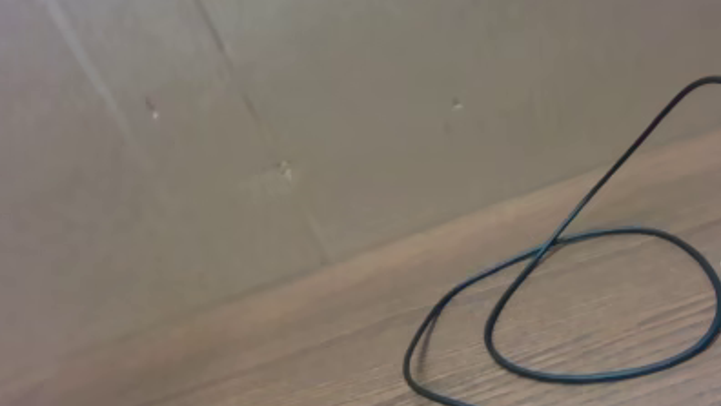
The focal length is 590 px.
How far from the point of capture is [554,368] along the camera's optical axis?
0.36 m

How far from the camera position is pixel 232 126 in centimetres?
62.6

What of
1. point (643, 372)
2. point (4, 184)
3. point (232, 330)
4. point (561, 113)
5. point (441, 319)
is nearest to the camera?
point (643, 372)

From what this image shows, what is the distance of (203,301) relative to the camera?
2.321 ft

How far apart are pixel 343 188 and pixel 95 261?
308 mm

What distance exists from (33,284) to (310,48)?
443 mm

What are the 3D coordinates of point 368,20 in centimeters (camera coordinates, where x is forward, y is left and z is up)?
(57.2, -0.9, 17.2)

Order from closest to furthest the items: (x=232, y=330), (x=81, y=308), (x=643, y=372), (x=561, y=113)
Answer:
1. (x=643, y=372)
2. (x=561, y=113)
3. (x=232, y=330)
4. (x=81, y=308)

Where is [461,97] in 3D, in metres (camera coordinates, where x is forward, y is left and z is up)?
(0.586, -0.101, 0.104)

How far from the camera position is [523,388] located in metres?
0.35

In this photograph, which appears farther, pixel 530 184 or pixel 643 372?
pixel 530 184

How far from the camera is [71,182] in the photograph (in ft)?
2.20

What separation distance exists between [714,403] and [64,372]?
701 millimetres

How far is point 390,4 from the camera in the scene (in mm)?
564

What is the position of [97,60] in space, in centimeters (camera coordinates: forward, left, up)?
(61.8, 26.2, 14.1)

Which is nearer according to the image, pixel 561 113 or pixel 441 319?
pixel 441 319

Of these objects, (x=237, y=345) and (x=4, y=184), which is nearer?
(x=237, y=345)

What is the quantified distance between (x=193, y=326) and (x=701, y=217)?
0.53 m

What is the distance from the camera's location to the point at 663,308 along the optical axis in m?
0.36

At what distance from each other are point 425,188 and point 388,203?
0.04 meters

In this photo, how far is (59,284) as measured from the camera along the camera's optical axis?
0.72 meters

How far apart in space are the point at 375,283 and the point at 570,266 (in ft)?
0.64

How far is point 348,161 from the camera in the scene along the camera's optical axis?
62.4 cm
